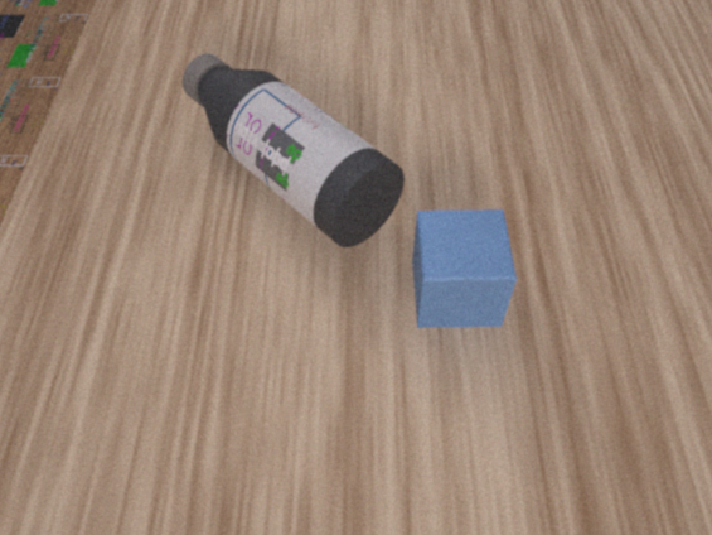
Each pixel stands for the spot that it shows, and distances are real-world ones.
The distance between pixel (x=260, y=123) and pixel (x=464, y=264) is 136 mm.
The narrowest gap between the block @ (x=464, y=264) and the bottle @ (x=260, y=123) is 28 mm.
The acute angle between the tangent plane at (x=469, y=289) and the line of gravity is 0°.
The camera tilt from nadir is 37°.
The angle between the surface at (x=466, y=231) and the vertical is 90°.
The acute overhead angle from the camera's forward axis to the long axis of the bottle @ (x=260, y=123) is 43°.
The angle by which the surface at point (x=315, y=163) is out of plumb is 59°.
